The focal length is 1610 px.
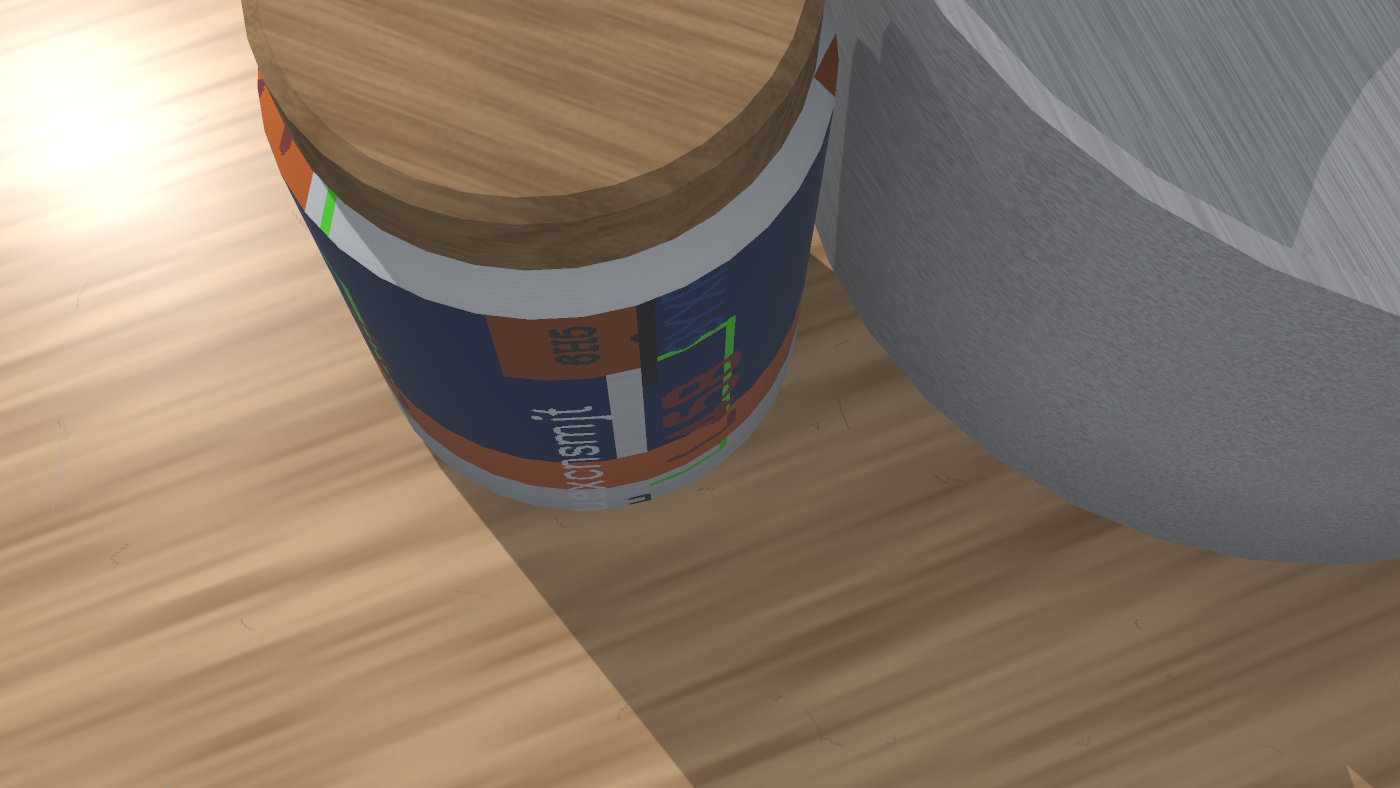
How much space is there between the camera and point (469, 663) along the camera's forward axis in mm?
246

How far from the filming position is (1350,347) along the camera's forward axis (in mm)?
173

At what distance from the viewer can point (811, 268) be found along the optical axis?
26.9cm

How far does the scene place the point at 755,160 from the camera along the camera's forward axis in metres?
0.170

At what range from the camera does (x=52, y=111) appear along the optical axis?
0.912 feet

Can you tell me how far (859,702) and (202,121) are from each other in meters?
0.149

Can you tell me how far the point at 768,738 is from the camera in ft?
0.794

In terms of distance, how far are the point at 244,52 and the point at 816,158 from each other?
0.458 ft

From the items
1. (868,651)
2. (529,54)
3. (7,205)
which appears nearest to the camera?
(529,54)

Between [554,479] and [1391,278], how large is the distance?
0.142 meters

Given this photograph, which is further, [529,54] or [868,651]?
[868,651]

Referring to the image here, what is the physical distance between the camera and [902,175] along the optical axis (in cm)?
21.3

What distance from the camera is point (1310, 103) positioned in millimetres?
275

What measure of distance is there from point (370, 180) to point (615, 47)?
28 millimetres

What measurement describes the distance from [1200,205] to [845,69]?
64mm

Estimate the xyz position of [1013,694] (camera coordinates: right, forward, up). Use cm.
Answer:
(4.8, 24.4, -4.6)

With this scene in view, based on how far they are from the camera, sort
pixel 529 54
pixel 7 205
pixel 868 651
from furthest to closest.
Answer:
pixel 7 205
pixel 868 651
pixel 529 54

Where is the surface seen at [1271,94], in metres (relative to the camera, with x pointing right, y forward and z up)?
(0.098, 0.276, 0.051)

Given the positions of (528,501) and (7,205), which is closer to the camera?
(528,501)

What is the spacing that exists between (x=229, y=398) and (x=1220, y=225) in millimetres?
161

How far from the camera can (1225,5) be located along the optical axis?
282 millimetres

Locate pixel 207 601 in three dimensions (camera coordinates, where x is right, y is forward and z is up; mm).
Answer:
(-76, 249, -32)
